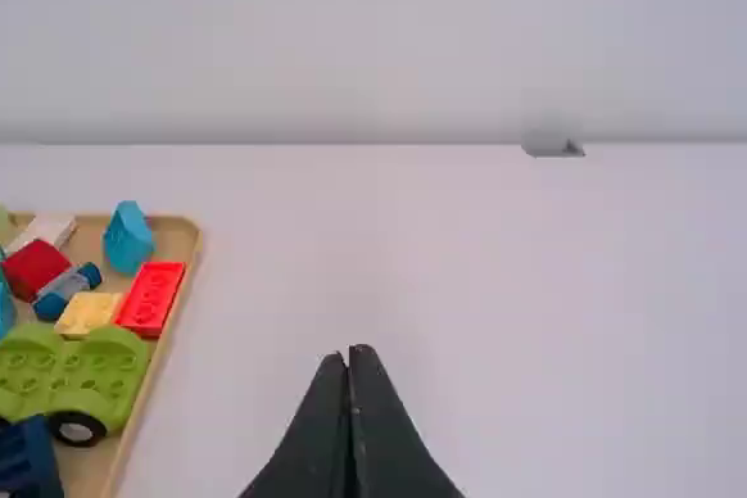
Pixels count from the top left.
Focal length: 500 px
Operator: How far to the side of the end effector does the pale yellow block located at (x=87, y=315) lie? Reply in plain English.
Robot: That's 6.6 in left.
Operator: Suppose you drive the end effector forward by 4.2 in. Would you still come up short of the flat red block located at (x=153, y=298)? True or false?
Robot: true
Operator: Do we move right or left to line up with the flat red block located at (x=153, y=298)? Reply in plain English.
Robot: That's left.
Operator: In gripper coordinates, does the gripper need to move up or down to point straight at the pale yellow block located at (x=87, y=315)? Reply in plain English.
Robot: Move down.
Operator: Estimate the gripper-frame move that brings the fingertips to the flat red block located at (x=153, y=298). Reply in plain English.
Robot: Go 5.2 in left, 5.6 in down and 8.1 in forward.
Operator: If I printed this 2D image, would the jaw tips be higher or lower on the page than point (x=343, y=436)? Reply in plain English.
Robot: In the 2D image, the jaw tips appear higher than point (x=343, y=436).
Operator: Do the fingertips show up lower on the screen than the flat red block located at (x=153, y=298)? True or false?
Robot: True.
